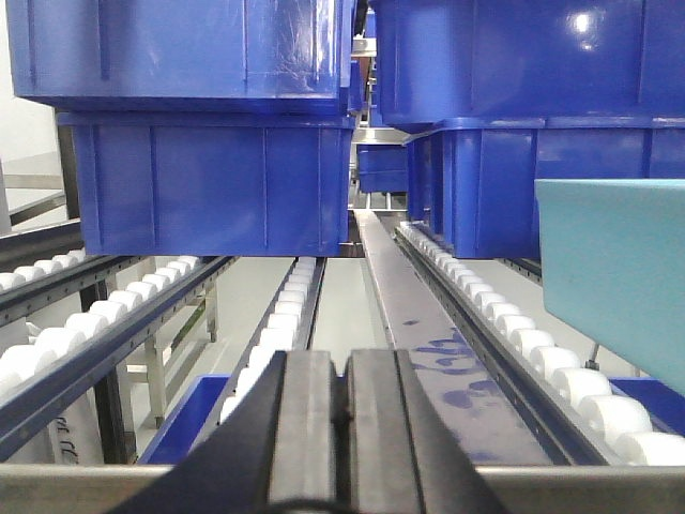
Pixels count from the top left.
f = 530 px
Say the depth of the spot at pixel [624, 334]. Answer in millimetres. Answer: 328 mm
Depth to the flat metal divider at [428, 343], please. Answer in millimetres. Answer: 333 mm
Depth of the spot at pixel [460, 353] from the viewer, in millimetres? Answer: 312 mm
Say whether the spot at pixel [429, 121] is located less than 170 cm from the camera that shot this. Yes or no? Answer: yes
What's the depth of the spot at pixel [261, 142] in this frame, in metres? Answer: 0.623 m
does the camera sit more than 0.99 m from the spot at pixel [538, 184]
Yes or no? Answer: no
